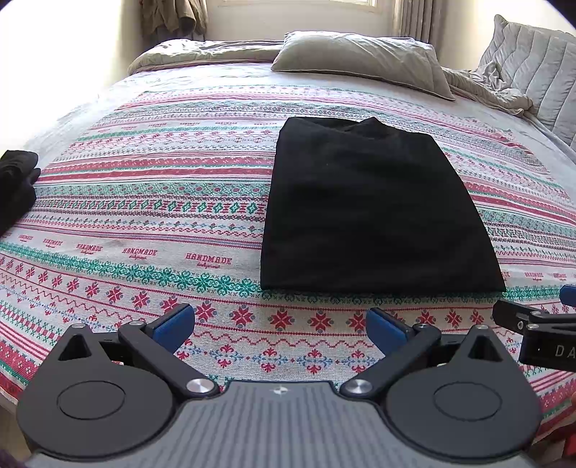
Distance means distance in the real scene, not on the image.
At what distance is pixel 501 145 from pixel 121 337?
0.719m

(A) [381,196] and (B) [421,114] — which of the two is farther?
(B) [421,114]

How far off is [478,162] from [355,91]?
13.21 inches

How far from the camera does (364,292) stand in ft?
0.597

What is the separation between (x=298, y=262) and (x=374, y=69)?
72.9cm

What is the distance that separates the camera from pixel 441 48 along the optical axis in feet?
5.016

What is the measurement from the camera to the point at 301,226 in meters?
0.211

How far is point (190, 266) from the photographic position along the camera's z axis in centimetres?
19.7

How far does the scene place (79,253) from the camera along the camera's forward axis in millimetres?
198

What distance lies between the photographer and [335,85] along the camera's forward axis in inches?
22.62

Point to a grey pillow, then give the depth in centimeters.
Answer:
[363, 61], 62.4 centimeters

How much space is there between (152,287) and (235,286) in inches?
2.55

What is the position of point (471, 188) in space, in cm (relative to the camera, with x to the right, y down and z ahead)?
(26.4, -7.6, 30.3)

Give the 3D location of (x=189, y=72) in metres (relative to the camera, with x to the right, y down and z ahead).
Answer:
(-0.300, -0.540, 0.685)

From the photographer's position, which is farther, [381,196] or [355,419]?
[381,196]

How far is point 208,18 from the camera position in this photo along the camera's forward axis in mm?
1503

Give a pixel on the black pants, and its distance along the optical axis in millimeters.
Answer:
[370,212], 228 millimeters

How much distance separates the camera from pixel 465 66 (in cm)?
154.6

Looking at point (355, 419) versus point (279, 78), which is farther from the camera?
point (279, 78)

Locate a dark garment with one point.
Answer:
[16, 184]

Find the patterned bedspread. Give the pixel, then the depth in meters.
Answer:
(144, 215), 0.235 meters
